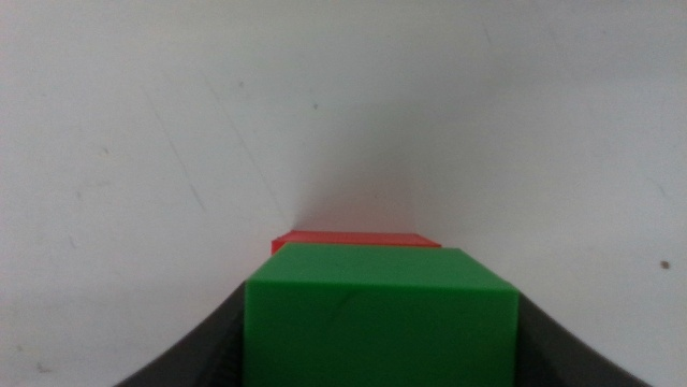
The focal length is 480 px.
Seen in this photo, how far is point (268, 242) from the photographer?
0.613 feet

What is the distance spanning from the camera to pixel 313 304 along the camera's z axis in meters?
0.093

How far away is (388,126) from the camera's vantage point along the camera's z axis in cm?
18.7

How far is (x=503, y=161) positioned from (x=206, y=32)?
0.406 feet

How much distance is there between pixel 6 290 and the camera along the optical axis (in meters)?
0.185

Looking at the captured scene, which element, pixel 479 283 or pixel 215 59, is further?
pixel 215 59

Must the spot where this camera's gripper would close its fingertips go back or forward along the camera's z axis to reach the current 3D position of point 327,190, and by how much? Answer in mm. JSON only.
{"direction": "forward", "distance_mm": 68}

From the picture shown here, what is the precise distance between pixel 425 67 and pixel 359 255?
0.090 metres

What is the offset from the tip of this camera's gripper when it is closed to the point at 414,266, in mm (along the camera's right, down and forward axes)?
(10, -14, -2)

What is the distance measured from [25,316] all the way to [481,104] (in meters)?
0.193

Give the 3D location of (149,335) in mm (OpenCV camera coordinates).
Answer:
(-74, 55, 187)

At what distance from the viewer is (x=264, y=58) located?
0.186 meters

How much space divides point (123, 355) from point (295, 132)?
10.7cm

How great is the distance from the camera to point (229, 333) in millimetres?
89

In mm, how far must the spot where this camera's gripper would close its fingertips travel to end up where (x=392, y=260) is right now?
16

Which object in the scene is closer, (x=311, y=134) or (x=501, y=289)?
(x=501, y=289)

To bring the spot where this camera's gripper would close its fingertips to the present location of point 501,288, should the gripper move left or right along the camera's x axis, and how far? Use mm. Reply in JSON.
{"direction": "right", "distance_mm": 25}

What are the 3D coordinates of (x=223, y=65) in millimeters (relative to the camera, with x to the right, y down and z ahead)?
(-46, -48, 185)

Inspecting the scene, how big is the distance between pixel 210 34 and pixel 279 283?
126mm

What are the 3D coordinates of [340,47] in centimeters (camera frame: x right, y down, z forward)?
(-0.1, -5.5, 18.6)

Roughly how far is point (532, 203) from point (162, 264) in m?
0.144

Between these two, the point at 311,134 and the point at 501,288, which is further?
the point at 311,134

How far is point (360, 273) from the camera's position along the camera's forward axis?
4.09 inches

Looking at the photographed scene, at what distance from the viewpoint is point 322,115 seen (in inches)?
7.34

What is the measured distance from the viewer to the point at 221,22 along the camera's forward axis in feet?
0.607
